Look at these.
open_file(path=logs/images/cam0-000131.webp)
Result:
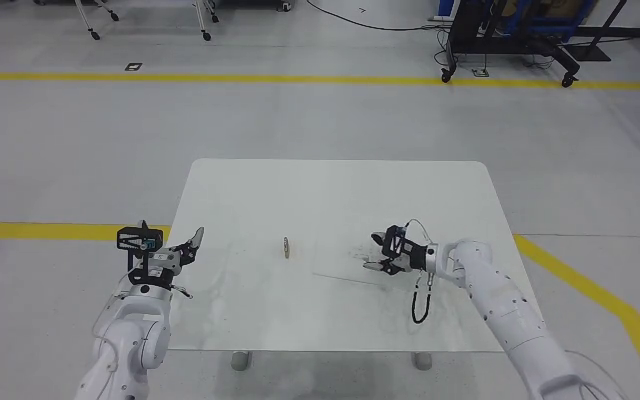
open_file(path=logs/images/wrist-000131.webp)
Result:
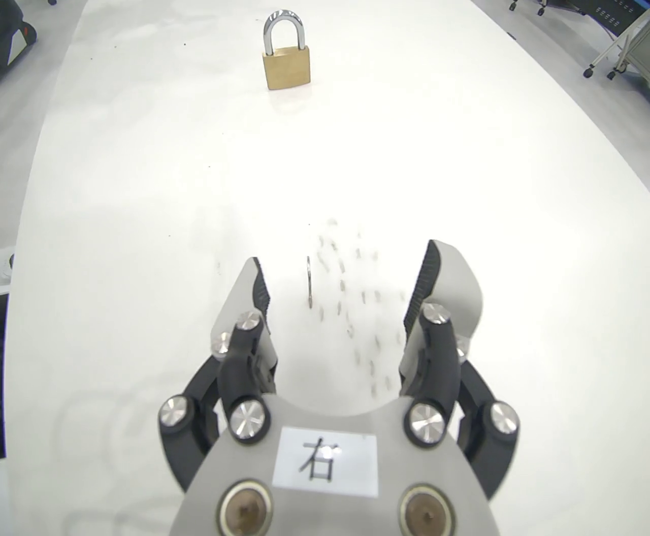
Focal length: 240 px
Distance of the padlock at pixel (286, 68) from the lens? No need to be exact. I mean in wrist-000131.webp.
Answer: 0.23 metres.
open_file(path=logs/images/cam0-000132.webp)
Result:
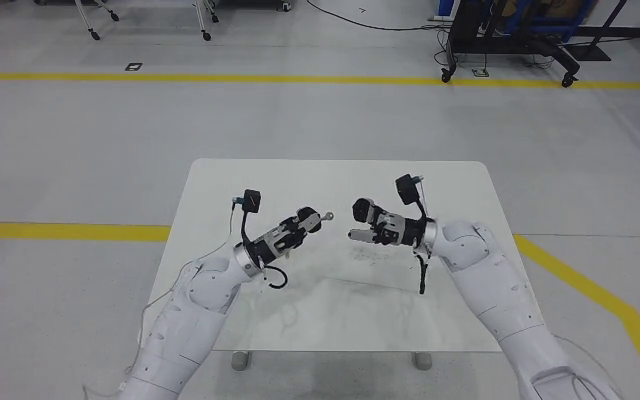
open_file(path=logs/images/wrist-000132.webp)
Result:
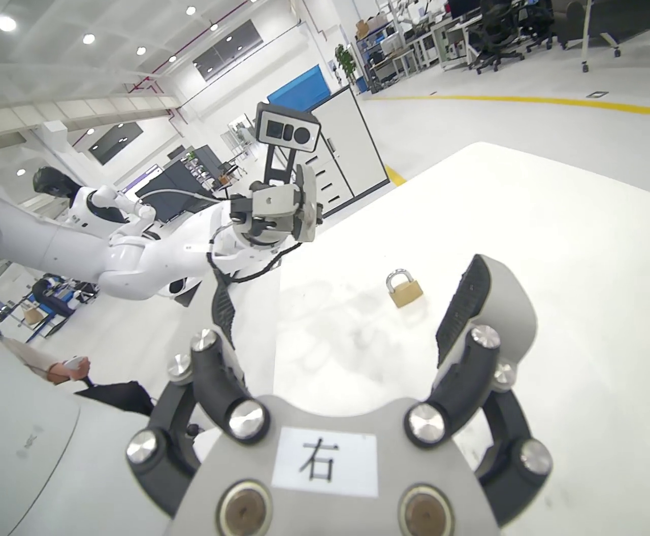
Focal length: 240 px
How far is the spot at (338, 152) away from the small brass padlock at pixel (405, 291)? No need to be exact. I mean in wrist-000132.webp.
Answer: 2.01 metres.
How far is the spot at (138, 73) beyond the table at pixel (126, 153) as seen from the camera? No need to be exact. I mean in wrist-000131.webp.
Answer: 0.05 metres.
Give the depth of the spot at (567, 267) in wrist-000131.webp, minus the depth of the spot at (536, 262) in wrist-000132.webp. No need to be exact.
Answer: -0.12 metres.
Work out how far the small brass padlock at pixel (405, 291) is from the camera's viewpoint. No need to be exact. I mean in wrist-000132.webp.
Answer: 0.36 metres.
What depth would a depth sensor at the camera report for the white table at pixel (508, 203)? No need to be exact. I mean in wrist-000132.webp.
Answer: 0.40 metres.
